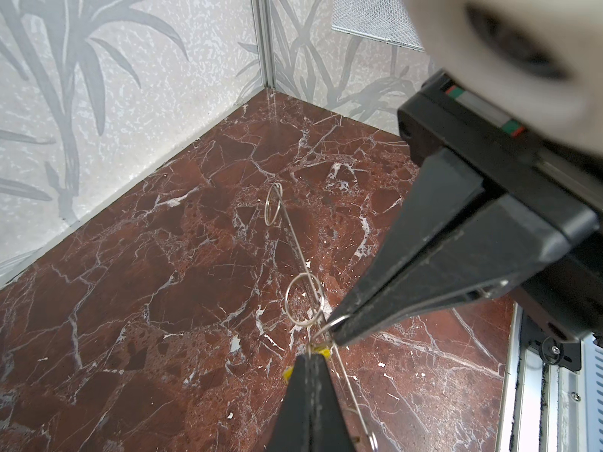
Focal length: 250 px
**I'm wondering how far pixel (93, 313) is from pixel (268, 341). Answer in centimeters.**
About 26.9 centimeters

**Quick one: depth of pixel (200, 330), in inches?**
About 14.8 inches

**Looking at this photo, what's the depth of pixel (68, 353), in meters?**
About 0.363 meters

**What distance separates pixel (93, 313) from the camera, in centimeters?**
About 39.4 centimeters

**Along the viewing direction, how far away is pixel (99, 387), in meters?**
About 0.339 meters

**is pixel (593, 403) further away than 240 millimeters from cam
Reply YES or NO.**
YES

